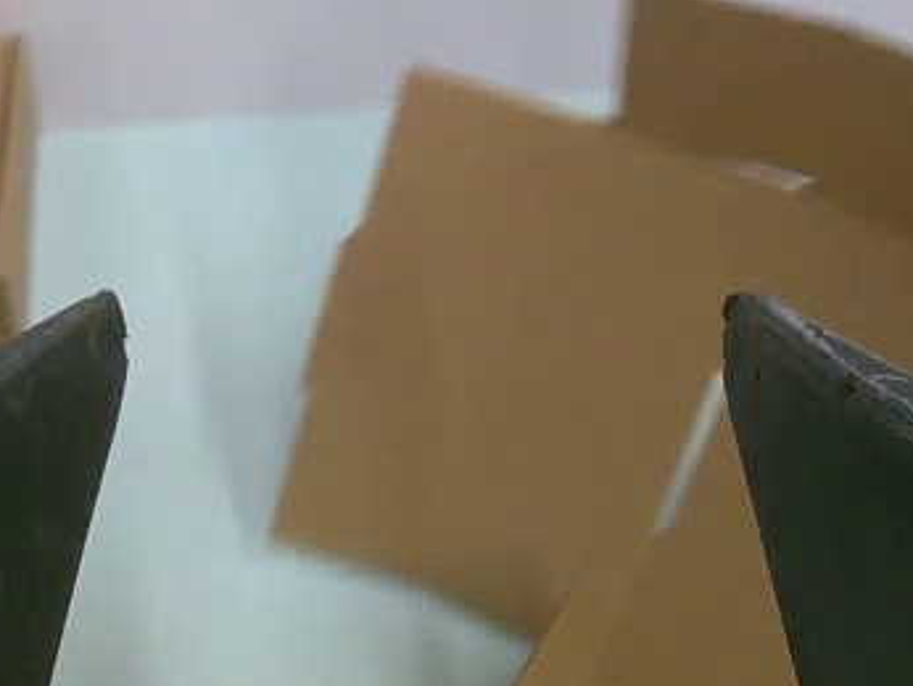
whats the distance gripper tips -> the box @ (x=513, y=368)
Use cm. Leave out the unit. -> 20.1
